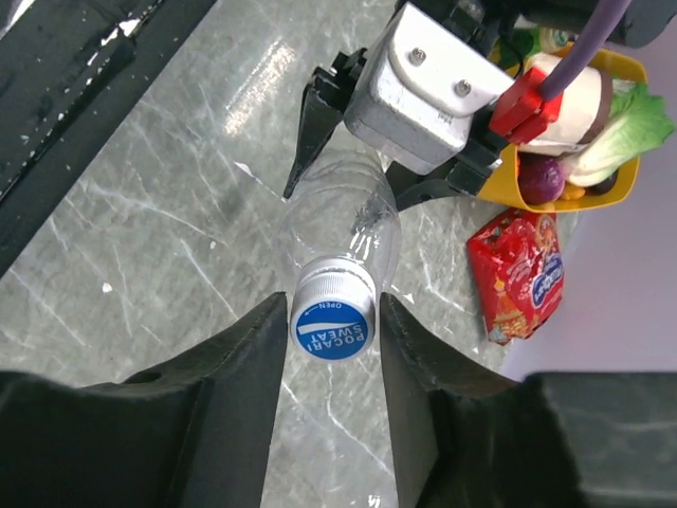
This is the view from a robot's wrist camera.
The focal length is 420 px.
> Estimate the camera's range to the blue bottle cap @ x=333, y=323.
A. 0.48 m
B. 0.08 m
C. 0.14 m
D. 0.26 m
C.
